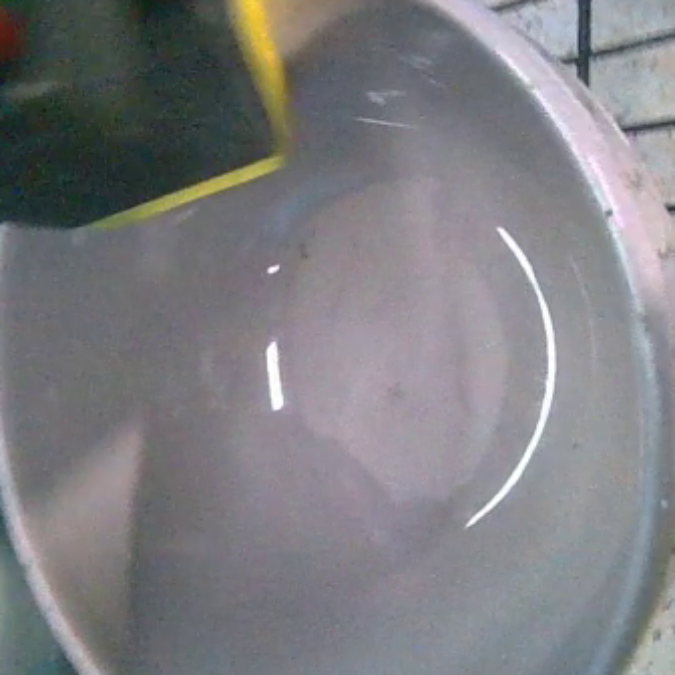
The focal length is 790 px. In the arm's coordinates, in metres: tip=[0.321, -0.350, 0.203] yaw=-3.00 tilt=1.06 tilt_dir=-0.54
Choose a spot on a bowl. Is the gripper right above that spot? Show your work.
Bowl: pixel (344, 426)
Spot straight below the gripper: (550, 537)
Offset right in the picture ~ -0.042 m
Offset up in the picture ~ 0.014 m
Picture right, in the arm's axes = (cos(yaw), sin(yaw)) = (cos(-3.00), sin(-3.00)) = (-0.990, -0.141)
Picture up, in the arm's axes = (-sin(yaw), cos(yaw)) = (0.141, -0.990)
Move = offset right * picture right + offset up * picture up = -0.042 * (-0.990, -0.141) + 0.014 * (0.141, -0.990) = (0.044, -0.008) m
Goal = tip + move = (0.321, -0.350) + (0.044, -0.008) = (0.365, -0.358) m
Distance to move = sqrt(0.044**2 + (-0.008)**2) = 0.045 m
Lined up (within 0.02 m)? 0.045 >= 0.02, so no
